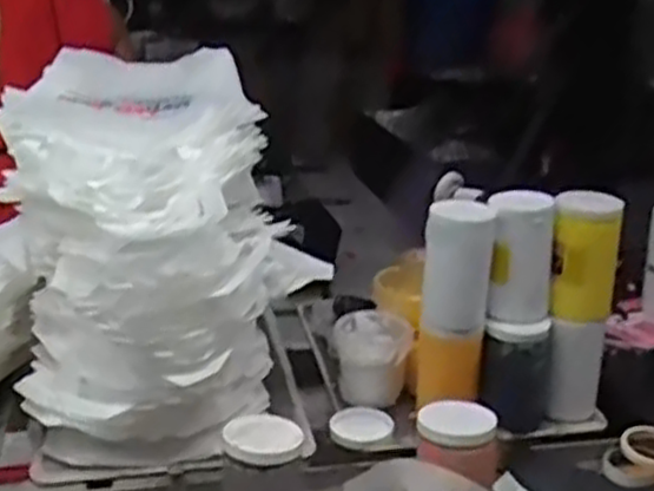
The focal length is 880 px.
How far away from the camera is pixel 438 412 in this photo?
3.475 ft

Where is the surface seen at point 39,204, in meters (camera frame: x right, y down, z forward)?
(-0.391, -0.055, 1.196)

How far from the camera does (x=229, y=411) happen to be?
1372mm

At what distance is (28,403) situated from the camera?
4.019 feet

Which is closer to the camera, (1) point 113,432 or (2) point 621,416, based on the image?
(1) point 113,432

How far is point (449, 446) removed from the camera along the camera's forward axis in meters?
1.043

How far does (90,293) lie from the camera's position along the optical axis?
112.8cm

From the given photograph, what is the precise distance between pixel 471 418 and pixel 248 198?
20.14 inches

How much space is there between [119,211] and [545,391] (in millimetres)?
674

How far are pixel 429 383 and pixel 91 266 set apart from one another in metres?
0.550

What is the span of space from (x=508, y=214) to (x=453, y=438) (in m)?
0.345

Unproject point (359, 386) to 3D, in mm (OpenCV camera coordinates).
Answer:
(51, 217, 1364)

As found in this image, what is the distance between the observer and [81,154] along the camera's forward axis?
1249 mm

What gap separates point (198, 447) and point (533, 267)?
53.7cm

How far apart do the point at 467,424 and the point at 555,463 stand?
27.7 cm

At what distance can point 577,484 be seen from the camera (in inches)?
49.10

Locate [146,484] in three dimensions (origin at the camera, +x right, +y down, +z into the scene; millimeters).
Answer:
(-247, 327, 1208)

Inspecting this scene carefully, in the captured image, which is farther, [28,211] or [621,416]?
[621,416]

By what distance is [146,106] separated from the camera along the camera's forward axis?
145.6 centimetres

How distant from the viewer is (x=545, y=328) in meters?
1.307

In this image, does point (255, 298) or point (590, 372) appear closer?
point (255, 298)
